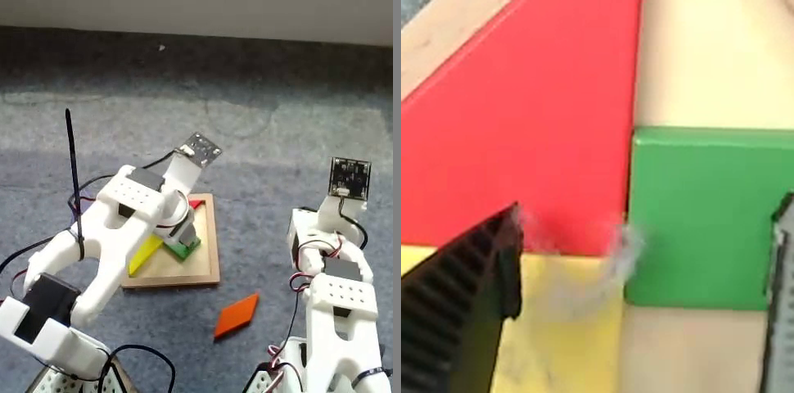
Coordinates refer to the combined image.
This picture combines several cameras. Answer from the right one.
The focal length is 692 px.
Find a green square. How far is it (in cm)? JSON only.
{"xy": [722, 209], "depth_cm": 12.4}
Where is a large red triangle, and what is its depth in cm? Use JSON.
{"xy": [507, 103], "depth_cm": 12.1}
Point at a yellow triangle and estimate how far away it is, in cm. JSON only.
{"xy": [547, 387], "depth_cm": 13.7}
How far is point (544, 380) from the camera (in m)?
0.14
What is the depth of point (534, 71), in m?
0.12
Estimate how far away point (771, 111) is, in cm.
12.6
